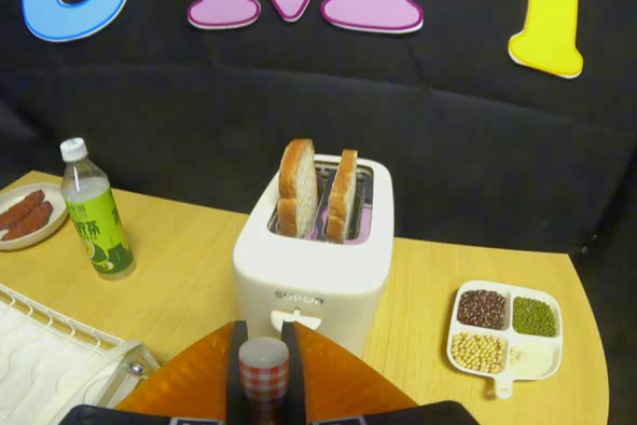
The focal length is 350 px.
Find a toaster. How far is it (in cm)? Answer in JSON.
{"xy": [309, 280], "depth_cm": 24.0}
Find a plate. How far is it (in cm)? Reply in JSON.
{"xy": [8, 200], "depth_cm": 58.8}
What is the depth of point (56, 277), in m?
0.43
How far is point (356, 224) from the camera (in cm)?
29.3
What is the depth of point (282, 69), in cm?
51.0
